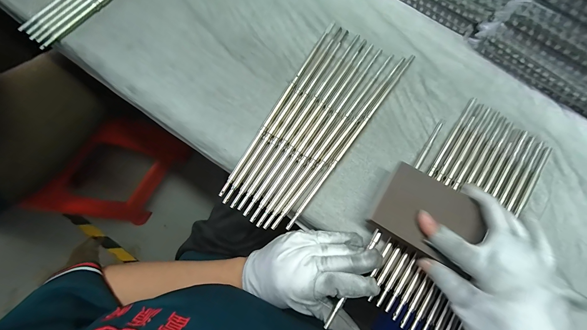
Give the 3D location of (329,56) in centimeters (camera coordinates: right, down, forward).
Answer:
(4.7, -13.9, 32.5)

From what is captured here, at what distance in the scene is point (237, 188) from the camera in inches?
11.18

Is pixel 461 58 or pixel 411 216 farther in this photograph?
pixel 461 58

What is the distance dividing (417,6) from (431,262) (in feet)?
1.056

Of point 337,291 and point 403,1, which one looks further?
point 403,1

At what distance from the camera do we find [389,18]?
34.0 cm

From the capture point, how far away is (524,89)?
0.319 meters

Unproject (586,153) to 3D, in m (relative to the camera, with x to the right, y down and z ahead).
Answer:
(0.341, -0.014, 0.296)

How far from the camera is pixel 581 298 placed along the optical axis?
0.194 m

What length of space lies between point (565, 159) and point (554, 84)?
0.091m

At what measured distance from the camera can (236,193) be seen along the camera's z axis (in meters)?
0.283

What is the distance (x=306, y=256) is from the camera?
0.827 feet

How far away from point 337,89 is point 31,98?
55.1 centimetres

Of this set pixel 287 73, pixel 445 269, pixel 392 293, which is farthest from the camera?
pixel 287 73

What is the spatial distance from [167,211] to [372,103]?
0.991 metres

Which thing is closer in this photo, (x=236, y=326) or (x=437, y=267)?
(x=236, y=326)

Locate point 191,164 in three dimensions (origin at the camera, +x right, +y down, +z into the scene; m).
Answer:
(-0.407, -0.001, 1.014)

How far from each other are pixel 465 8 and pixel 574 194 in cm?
25.0

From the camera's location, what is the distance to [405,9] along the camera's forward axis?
34.4 centimetres

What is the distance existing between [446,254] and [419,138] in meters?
0.140

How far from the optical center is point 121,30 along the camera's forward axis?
328mm

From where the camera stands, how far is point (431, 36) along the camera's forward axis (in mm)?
336

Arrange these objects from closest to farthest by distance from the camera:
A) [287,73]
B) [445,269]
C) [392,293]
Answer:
[445,269] → [392,293] → [287,73]
